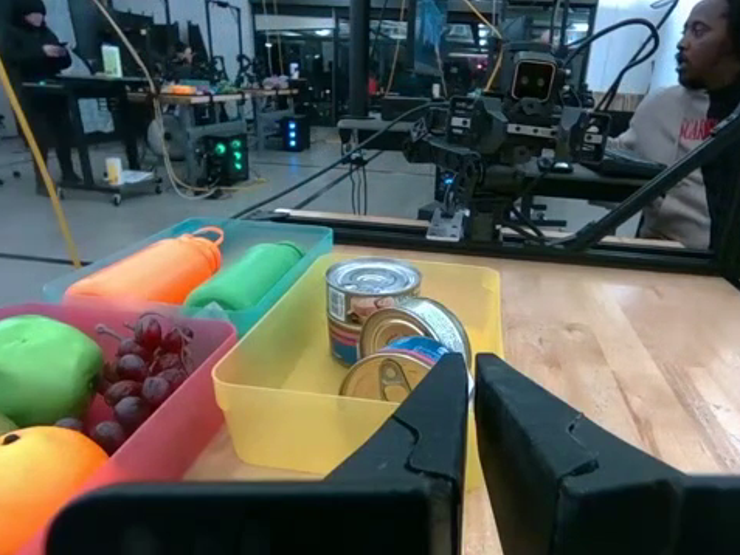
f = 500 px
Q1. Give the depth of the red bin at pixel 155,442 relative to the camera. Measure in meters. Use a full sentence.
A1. Looking through the camera, the red bin at pixel 155,442 is about 0.288 m away.

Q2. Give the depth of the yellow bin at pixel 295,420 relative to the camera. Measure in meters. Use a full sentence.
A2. Looking through the camera, the yellow bin at pixel 295,420 is about 0.307 m away.

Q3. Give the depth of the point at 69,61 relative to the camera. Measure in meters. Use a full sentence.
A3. Looking through the camera, the point at 69,61 is about 3.763 m away.

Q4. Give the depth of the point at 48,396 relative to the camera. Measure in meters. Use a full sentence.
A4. Looking through the camera, the point at 48,396 is about 0.340 m away.

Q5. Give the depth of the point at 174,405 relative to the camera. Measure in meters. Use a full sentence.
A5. Looking through the camera, the point at 174,405 is about 0.302 m away.

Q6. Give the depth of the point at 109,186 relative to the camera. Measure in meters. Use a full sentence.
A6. Looking through the camera, the point at 109,186 is about 4.323 m away.

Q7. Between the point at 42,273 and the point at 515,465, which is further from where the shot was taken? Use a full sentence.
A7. Between the point at 515,465 and the point at 42,273, the greater distance from the camera belongs to the point at 42,273.

